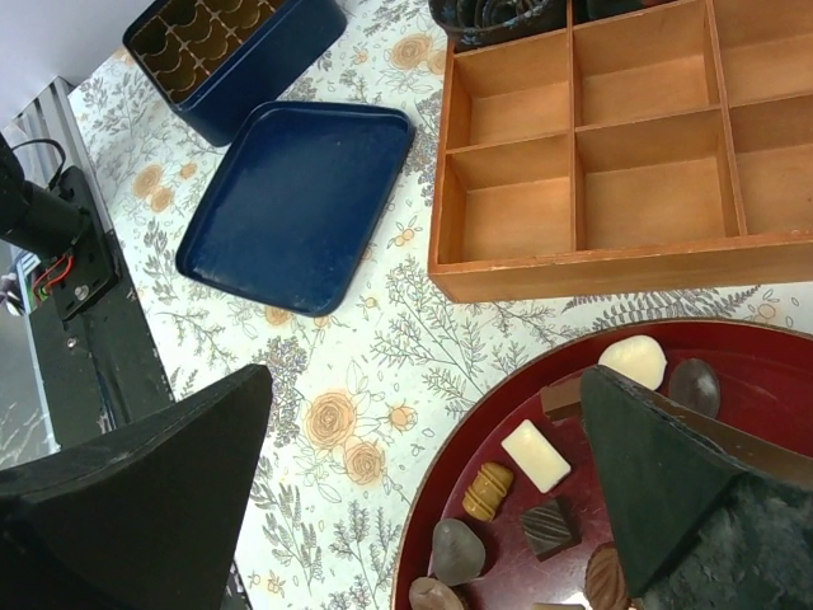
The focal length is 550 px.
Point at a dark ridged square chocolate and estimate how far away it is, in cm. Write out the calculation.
Location: (551, 534)
Opposite edges: (527, 539), (570, 518)
Size in pixels = √((570 - 527)² + (539 - 518)²) = 48 px
Actual size ≈ 2.5 cm
Distance = focal length · actual size / size in pixels = 550 · 2.5 / 48 = 28.6 cm
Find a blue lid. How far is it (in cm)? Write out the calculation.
Location: (301, 184)
Opposite edges: (249, 297), (336, 104)
Size in pixels = √((336 - 249)² + (297 - 104)²) = 212 px
Actual size ≈ 18.9 cm
Distance = focal length · actual size / size in pixels = 550 · 18.9 / 212 = 49.0 cm
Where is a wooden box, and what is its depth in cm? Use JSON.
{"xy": [694, 142], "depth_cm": 33.2}
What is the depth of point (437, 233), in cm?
34.3
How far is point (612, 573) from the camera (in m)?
0.27
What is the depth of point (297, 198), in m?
0.47
